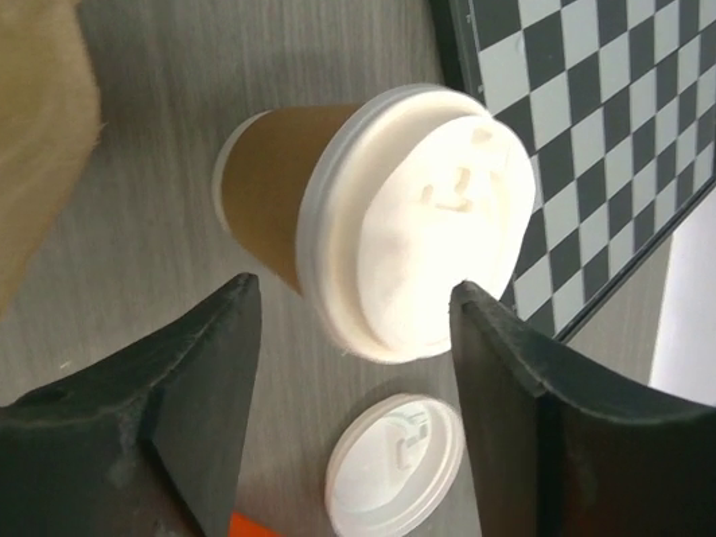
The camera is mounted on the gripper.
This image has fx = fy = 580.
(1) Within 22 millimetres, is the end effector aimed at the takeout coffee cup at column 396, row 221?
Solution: Yep
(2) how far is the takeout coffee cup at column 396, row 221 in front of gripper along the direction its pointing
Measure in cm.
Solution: The takeout coffee cup at column 396, row 221: 2.3 centimetres.
